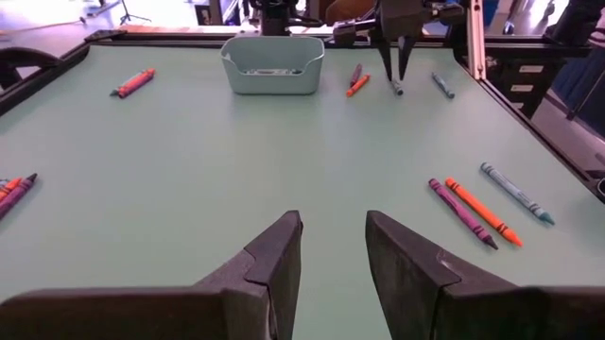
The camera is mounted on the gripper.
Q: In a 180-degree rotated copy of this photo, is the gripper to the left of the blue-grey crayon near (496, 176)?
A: no
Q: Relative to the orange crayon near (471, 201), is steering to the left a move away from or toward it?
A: away from
